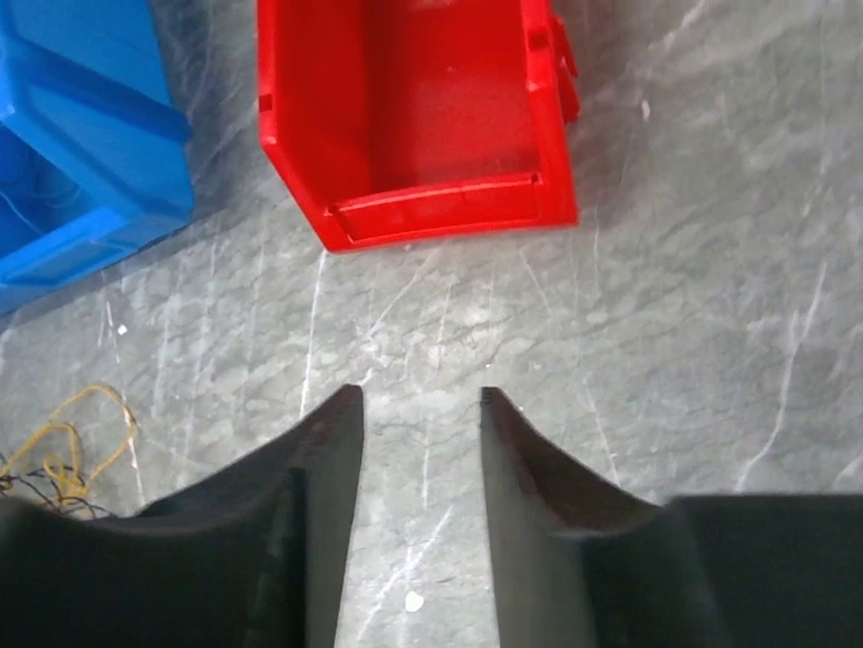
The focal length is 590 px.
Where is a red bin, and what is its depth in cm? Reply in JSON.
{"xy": [420, 104], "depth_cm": 29.8}
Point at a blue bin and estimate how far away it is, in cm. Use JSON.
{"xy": [23, 165], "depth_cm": 39.0}
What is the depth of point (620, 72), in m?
0.266
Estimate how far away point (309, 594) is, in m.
0.090
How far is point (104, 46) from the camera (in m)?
0.308
